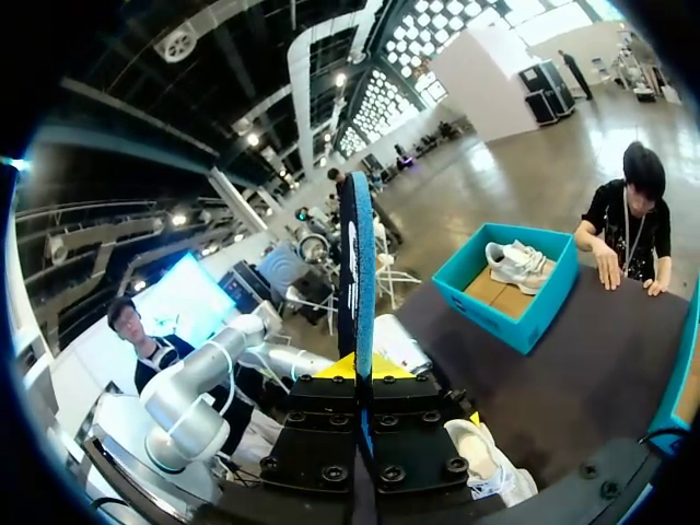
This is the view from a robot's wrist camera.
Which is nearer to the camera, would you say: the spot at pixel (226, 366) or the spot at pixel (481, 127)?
The spot at pixel (226, 366)
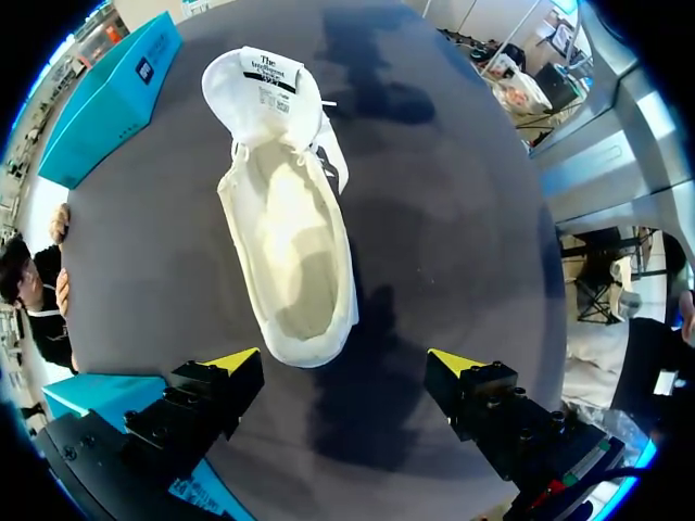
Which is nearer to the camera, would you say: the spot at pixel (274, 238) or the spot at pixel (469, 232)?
The spot at pixel (274, 238)
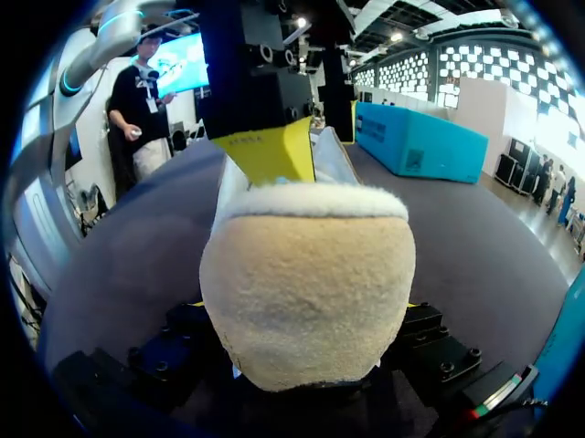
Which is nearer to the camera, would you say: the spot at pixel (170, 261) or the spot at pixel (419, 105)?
The spot at pixel (170, 261)
